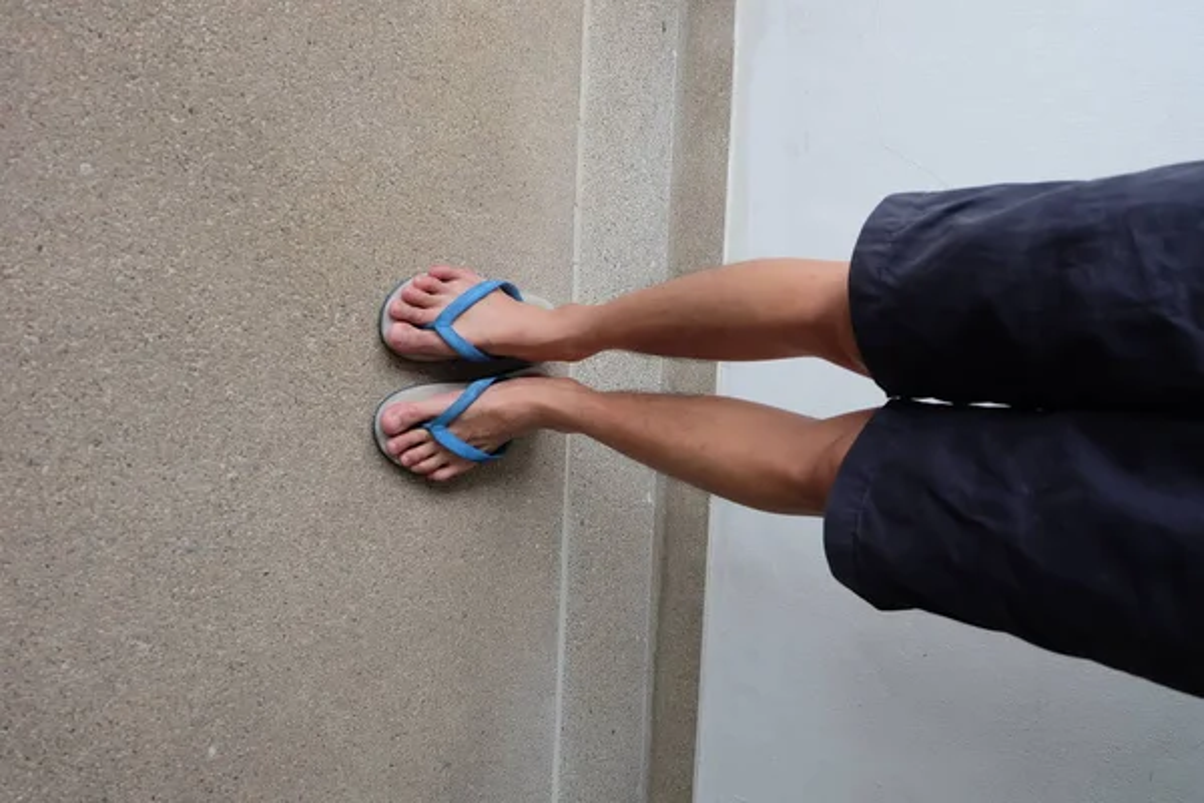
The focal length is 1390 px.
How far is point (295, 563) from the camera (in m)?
1.60
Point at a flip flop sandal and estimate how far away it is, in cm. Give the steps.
Pixel: (450, 320)
Edge pixels: (382, 338), (548, 302)
Size in the image = √((548 − 382)² + (338 − 302)²) = 170 px
True size ≈ 21.0 cm
Depth = focal length × true size / size in the image = 1390 × 21.0 / 170 = 171.7 cm
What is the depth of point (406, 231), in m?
1.74
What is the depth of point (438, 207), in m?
1.78
